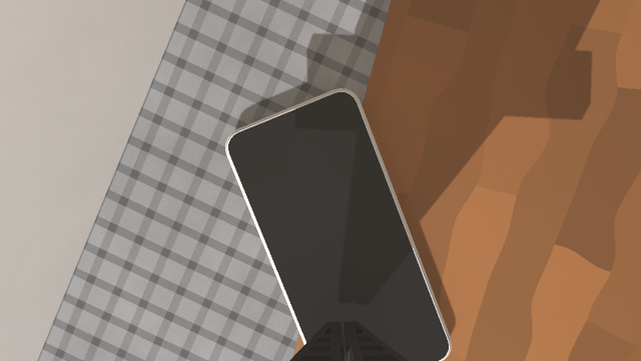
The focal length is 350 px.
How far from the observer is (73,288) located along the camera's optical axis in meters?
0.190

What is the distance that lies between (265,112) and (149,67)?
0.248 metres

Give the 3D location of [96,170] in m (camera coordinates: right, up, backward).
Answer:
(-0.226, 0.010, -0.352)

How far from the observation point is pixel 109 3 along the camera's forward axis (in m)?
0.274

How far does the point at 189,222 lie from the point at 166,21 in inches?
10.33

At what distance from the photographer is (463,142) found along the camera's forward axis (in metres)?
0.173

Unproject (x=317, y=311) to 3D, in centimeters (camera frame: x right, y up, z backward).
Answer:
(-0.1, -6.5, -17.4)

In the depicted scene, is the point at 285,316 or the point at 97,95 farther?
the point at 97,95

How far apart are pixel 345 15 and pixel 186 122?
9.6 centimetres

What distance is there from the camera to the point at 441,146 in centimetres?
17.4

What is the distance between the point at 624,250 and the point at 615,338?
1.80 inches

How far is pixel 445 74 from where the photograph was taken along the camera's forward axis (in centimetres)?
17.1

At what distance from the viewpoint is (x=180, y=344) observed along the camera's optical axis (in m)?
0.189

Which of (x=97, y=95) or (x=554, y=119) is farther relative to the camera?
(x=97, y=95)

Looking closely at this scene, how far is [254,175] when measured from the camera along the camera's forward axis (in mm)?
170

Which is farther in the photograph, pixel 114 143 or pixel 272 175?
pixel 114 143

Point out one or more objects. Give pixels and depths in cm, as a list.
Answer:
- phone (337, 225): 17.1 cm

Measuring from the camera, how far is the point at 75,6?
9.72 inches
